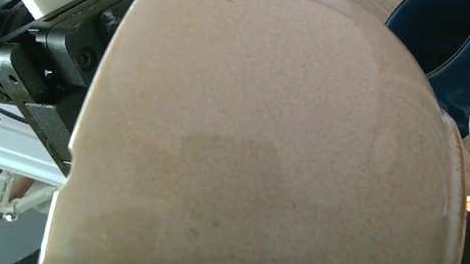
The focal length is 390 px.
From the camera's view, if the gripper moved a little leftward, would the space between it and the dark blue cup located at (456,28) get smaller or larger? larger
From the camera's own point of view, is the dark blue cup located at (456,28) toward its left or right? right
